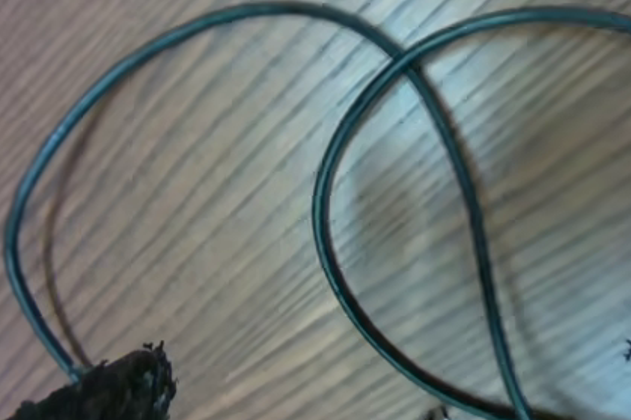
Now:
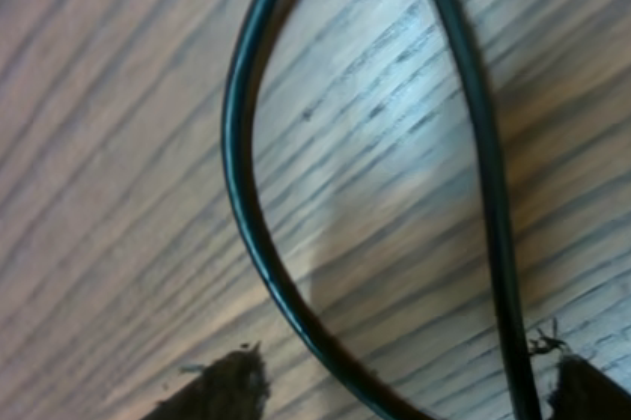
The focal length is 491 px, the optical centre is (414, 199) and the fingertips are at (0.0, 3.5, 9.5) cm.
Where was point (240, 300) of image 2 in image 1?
[319, 308]
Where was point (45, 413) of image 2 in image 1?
[182, 390]
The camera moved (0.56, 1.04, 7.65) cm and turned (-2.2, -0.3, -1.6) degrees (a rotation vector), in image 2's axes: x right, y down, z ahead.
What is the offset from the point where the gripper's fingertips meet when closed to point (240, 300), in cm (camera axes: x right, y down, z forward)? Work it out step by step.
Match in image 1: (319, 308)
Lens distortion: small
Without the rotation = (319, 308) rotated by (2.2, 0.3, 1.6) degrees = (320, 286)
Disparity in x = 320 − 240 = 80 px
Pixels from centre = 320 − 414 = -94 px
Depth = (focal length × move right − pixels from centre × move ahead) / disparity = (491 × 0.56 − (-94) × 7.65) / 80 = (274.96 − (-719.1)) / 80 = 994.06 / 80 = 12.4 cm
Right of the camera = (x − centre x) × depth / focal length = (240 − 414) × 12.4 / 491 = -4.4 cm
Down from the camera = (y − centre y) × depth / focal length = (300 − 199) × 12.4 / 491 = 2.6 cm
Offset = (right, down, depth) − fingertips = (-4.4, 2.6, 12.4) − (0.0, 3.5, 9.5) = (-4.4, -0.9, 2.9) cm
Would closing now pinch that exact spot? no
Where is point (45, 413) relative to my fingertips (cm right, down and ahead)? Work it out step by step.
Match in image 1: (182, 390)
Lens distortion: small
Without the rotation = (182, 390) rotated by (2.2, 0.3, 1.6) degrees = (183, 362)
Disparity in x = 183 − 45 = 138 px
Pixels from centre = 183 − 414 = -231 px
Depth = (focal length × move right − pixels from centre × move ahead) / disparity = (491 × 0.56 − (-231) × 7.65) / 138 = (274.96 − (-1767.15)) / 138 = 2042.11 / 138 = 14.8 cm
Right of the camera ≈ -11.3 cm
Down from the camera ≈ 6.6 cm
Offset = (right, down, depth) − fingertips = (-11.3, 6.6, 14.8) − (0.0, 3.5, 9.5) = (-11.3, 3.1, 5.3) cm
Would closing now pinch that exact spot? no
